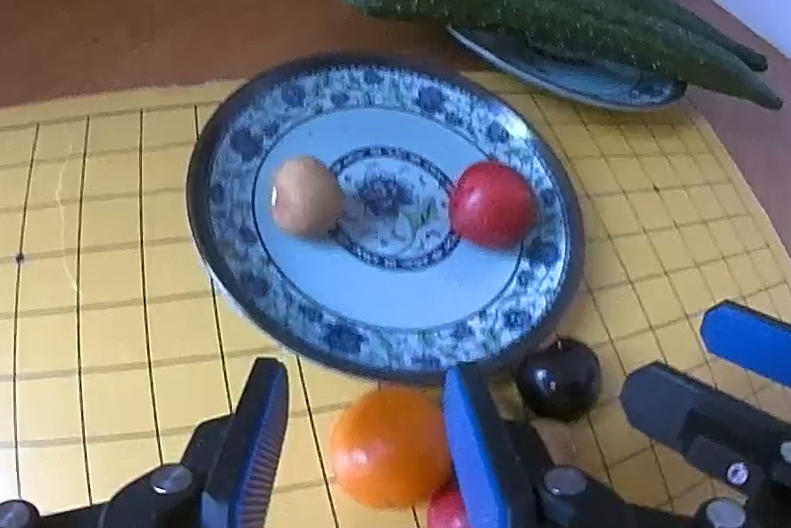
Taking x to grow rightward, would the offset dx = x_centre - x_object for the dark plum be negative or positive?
negative
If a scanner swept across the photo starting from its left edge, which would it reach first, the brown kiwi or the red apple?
the brown kiwi
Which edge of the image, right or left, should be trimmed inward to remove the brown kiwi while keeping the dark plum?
left
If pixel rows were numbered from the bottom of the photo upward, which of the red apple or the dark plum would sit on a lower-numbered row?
the dark plum
